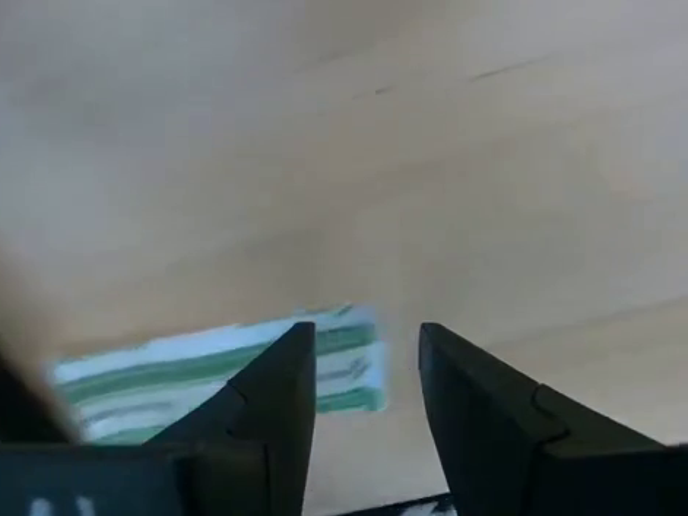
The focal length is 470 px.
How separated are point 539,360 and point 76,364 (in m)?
0.128

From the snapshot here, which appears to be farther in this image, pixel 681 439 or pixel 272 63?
pixel 681 439

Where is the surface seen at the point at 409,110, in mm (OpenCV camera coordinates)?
(13, -30, 95)

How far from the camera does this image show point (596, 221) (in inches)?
4.22

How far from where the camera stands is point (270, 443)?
5.7cm

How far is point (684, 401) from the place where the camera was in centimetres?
13.5

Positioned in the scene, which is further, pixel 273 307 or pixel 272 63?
pixel 273 307

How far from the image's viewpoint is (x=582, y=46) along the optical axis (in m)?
0.089

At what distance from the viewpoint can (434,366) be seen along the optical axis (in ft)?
0.303

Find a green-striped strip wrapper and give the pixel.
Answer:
(219, 372)

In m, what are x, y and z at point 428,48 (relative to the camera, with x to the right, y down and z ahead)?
(0.016, -0.039, 0.090)

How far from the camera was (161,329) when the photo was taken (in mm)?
124

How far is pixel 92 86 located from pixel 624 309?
0.132 metres

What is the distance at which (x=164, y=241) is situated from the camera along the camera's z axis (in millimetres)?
111

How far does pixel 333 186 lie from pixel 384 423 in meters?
0.076

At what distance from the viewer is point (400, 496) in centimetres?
15.9

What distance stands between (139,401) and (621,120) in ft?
0.466

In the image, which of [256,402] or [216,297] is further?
[216,297]
